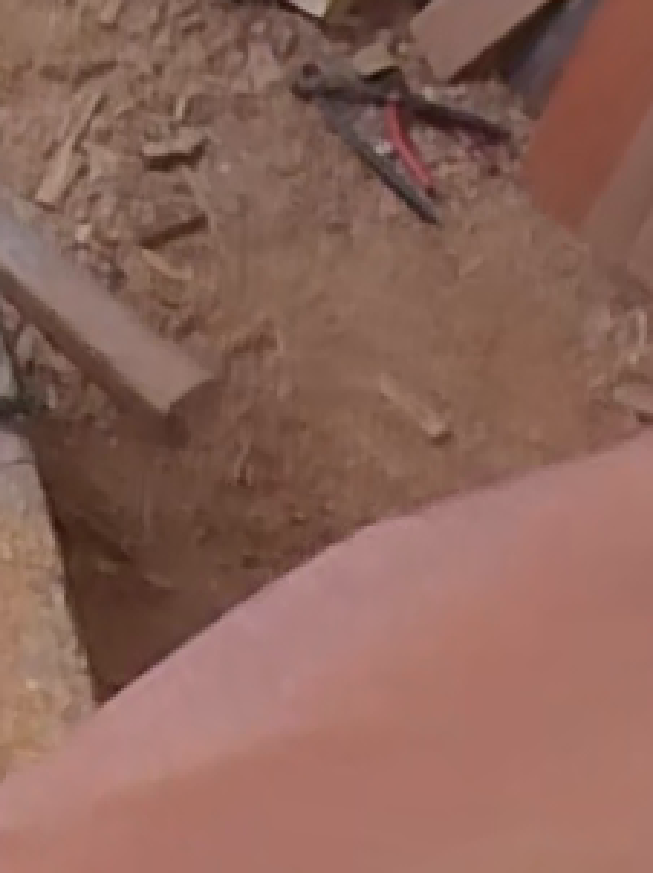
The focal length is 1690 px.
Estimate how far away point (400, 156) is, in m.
1.631
